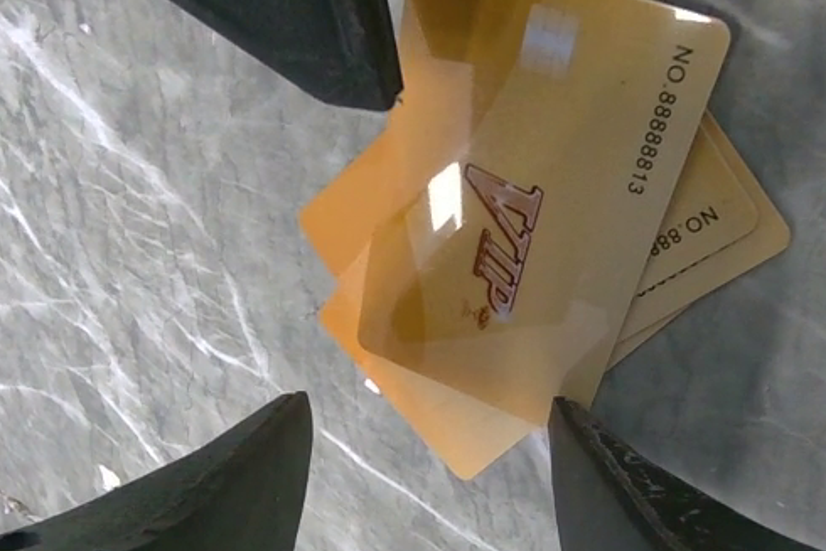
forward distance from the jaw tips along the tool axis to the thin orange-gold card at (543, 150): 1 in
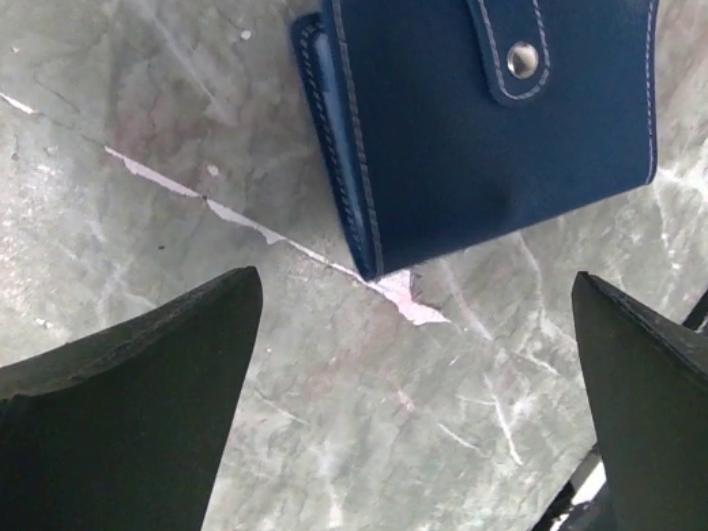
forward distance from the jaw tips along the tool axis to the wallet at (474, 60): 2 in
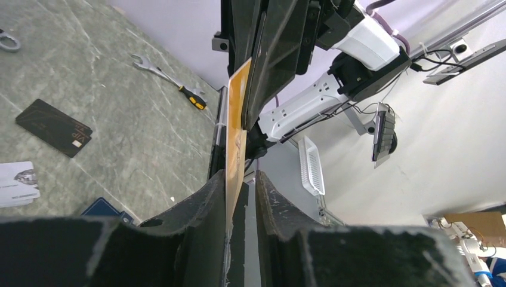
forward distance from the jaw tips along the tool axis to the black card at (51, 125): 8 in
